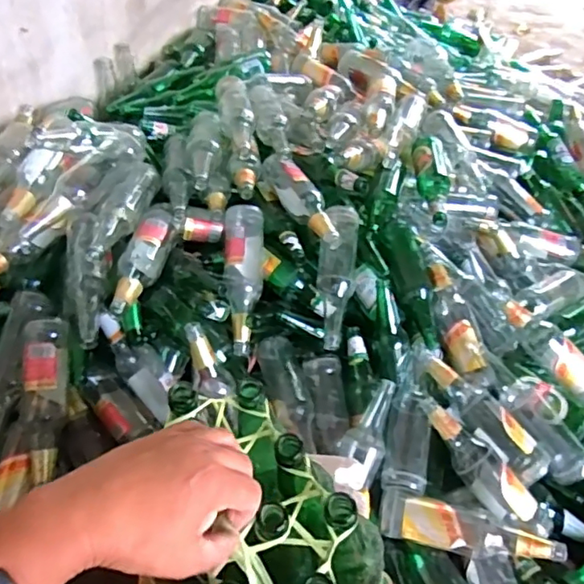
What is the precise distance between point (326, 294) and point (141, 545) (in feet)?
2.224

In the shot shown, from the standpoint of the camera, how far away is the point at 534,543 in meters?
0.807

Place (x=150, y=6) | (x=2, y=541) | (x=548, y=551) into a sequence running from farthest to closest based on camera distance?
(x=150, y=6) → (x=548, y=551) → (x=2, y=541)

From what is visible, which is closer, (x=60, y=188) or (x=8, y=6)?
(x=60, y=188)

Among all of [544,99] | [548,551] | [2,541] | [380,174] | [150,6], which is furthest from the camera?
[544,99]

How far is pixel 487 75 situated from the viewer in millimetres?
1583

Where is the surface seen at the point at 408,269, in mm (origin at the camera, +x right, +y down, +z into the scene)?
(222, -42, 1086)

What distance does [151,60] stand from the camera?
1.533m

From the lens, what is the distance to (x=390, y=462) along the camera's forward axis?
0.908 metres

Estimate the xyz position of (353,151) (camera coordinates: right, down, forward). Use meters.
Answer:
(0.121, -0.276, 1.118)

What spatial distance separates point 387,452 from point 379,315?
0.794 feet

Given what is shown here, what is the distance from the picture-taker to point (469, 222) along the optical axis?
1.218 meters

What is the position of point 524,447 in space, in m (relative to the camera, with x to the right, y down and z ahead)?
(0.362, 0.243, 0.885)

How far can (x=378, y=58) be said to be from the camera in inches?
56.29

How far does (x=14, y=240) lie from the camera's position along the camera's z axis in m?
0.943

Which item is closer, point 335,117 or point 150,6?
point 335,117

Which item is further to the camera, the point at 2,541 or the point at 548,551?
the point at 548,551

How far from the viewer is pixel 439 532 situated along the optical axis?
2.706ft

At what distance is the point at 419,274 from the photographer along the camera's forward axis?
3.518 feet

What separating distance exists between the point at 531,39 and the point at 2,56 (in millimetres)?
1929

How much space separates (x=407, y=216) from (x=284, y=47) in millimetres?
753

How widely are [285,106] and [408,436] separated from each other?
0.721 meters

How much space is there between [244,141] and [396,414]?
564mm
